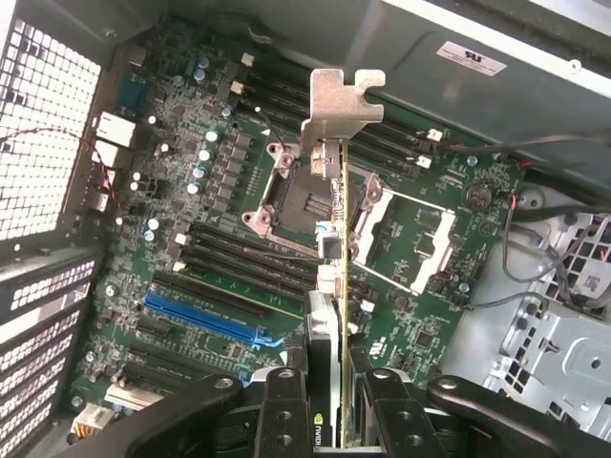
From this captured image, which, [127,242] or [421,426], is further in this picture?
[127,242]

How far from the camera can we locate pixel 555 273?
30.9 cm

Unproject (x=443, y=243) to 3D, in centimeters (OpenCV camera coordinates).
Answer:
(9.1, 0.7, 24.6)

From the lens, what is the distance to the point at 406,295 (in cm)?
30.2

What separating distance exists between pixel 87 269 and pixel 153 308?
55 mm

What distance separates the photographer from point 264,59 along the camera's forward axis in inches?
10.80

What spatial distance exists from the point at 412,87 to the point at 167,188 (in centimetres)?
18.9

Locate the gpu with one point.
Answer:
(331, 287)

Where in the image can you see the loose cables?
(505, 301)

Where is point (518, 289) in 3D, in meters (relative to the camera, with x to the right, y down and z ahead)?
(0.181, 0.047, 0.315)

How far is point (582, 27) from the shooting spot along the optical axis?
0.13 m

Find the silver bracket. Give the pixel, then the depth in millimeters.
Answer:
(341, 100), 121 millimeters

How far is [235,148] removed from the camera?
277 millimetres

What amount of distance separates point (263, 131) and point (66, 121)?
127 mm

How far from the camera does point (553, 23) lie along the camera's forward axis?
0.13 m

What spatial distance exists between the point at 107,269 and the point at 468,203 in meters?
0.29

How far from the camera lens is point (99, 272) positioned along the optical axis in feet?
0.96

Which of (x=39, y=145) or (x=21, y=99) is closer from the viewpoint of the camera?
(x=21, y=99)

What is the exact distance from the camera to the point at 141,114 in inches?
10.87

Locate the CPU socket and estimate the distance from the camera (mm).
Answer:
(287, 186), 285 mm

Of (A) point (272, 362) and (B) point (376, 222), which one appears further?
(A) point (272, 362)

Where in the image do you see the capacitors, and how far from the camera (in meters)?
(205,152), 0.275 meters
